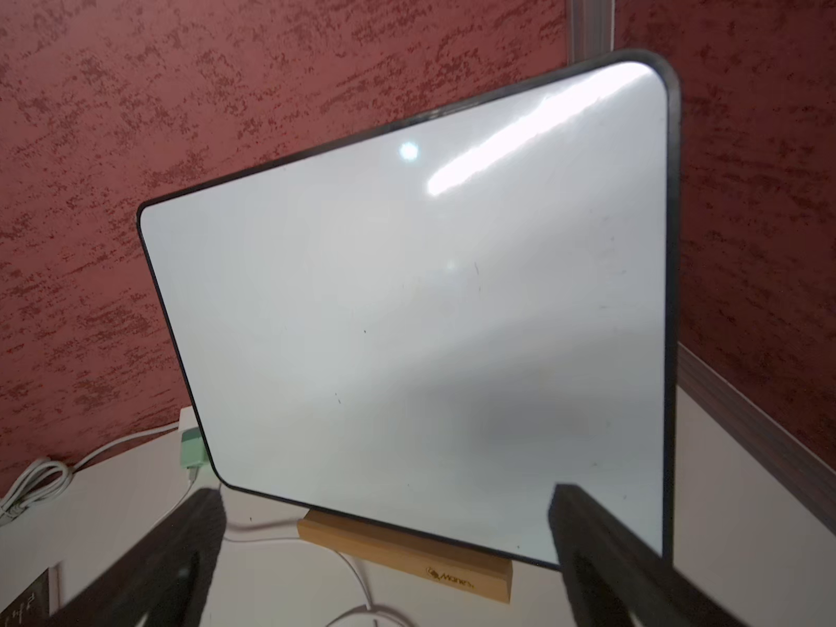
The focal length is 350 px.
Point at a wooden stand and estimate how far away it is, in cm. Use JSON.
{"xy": [473, 571], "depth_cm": 26.1}
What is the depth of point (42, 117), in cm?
34.5
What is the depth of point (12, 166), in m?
0.362
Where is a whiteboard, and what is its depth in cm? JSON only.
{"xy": [417, 286], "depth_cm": 23.8}
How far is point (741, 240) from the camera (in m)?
0.324
